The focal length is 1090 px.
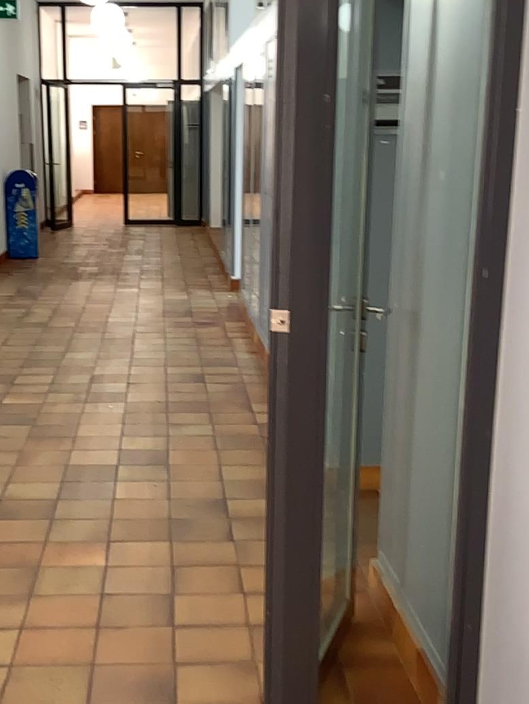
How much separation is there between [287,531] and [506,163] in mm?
987

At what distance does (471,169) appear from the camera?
2.87 metres

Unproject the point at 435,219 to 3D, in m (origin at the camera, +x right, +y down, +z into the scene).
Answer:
(0.46, -0.35, 2.98)

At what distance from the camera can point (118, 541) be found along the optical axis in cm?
420

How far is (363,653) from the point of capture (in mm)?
3147

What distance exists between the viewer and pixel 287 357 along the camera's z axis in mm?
2579

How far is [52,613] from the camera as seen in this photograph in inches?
140

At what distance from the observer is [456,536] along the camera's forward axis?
2762mm

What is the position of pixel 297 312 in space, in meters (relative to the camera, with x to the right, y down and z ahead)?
(0.08, -0.09, 2.55)

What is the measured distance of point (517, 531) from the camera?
235 centimetres

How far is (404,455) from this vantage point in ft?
10.8

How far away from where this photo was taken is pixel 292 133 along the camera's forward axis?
97.2 inches

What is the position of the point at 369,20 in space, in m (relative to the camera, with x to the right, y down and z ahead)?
(0.42, -1.35, 4.53)
